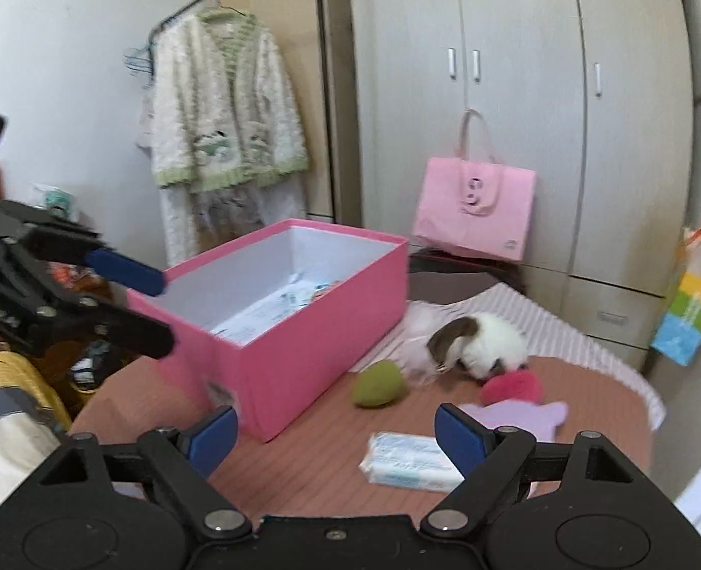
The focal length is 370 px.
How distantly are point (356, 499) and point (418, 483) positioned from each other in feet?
0.16

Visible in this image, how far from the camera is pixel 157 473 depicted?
0.215ft

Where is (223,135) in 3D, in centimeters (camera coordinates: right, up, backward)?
(-39.9, 48.6, -110.1)

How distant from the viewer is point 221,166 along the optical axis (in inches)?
44.37

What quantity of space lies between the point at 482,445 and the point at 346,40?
4.942 ft

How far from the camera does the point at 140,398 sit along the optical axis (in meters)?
0.36

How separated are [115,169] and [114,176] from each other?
3.2 cm

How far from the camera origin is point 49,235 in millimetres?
170

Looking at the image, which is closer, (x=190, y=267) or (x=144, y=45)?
(x=190, y=267)

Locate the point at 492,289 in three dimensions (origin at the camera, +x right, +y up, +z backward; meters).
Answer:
(0.238, -0.004, -0.606)

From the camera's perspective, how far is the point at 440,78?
97.8 centimetres

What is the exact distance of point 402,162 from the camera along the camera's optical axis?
1.14m

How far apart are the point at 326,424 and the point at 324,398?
3.7 centimetres

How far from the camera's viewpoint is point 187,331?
298 mm

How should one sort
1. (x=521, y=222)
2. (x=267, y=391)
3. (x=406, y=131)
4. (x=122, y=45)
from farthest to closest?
(x=122, y=45), (x=406, y=131), (x=521, y=222), (x=267, y=391)

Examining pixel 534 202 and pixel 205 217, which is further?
pixel 205 217

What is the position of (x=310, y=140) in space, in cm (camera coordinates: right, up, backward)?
(-14.6, 55.2, -136.4)

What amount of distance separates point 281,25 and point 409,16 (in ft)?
1.83

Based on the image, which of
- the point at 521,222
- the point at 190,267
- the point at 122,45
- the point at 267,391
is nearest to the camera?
the point at 267,391

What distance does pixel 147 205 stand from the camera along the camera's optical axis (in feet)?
5.13

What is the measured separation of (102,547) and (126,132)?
1.79 meters

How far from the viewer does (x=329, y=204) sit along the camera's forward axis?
145.9 cm

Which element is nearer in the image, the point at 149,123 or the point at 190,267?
the point at 190,267
